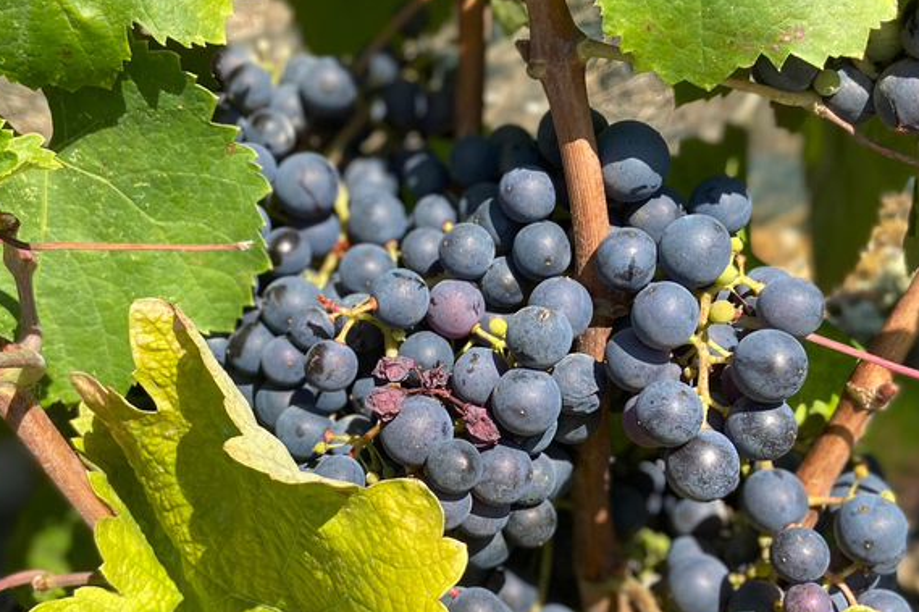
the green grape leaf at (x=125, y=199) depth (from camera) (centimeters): 30.7
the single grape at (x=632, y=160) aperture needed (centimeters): 1.5
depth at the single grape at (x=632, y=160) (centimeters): 28.5
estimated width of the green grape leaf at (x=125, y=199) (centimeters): 6.8
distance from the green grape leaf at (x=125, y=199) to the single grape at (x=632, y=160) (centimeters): 10.1
